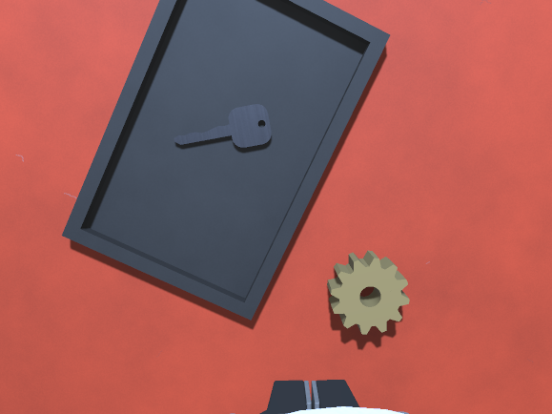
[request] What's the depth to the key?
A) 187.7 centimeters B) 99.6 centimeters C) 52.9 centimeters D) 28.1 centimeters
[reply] D) 28.1 centimeters
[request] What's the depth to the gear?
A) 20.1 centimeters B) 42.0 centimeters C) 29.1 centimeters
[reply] C) 29.1 centimeters
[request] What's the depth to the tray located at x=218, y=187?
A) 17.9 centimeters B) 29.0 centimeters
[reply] B) 29.0 centimeters
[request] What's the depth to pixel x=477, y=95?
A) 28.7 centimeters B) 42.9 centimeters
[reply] A) 28.7 centimeters
